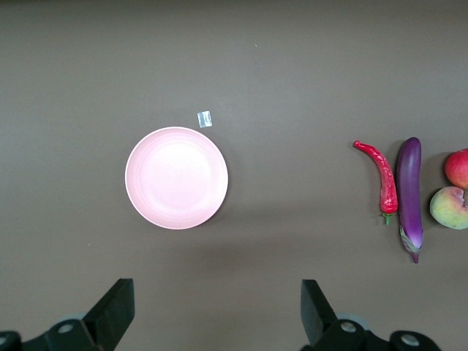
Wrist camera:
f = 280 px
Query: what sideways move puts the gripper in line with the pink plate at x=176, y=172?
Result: From here, 4.2 inches to the left.
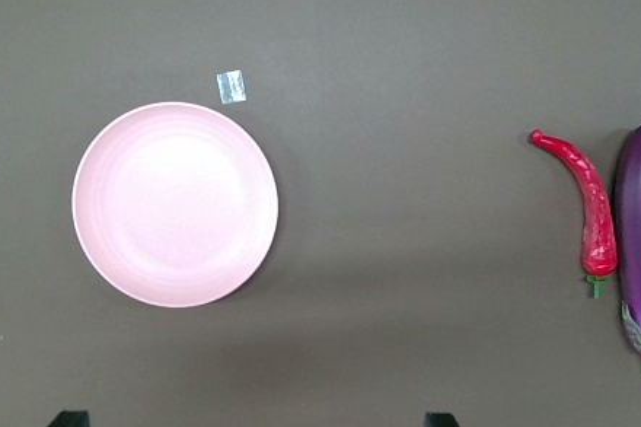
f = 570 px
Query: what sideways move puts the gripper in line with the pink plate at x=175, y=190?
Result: From here, 4.2 inches to the left.
